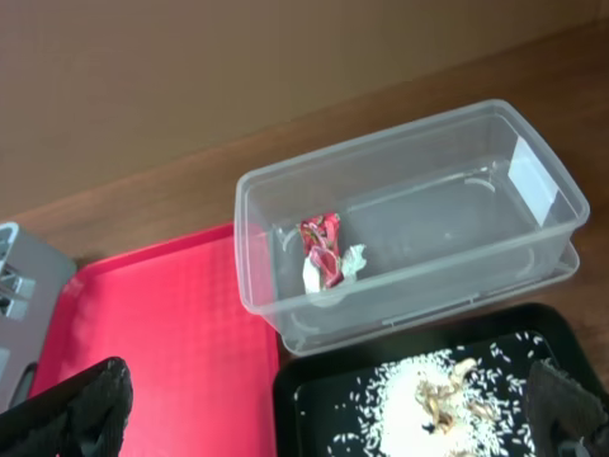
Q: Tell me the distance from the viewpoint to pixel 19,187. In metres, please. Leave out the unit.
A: 0.701
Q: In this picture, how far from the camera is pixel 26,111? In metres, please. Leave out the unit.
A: 0.607
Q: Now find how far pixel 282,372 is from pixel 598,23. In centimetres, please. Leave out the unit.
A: 72.6
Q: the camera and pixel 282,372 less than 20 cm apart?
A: no
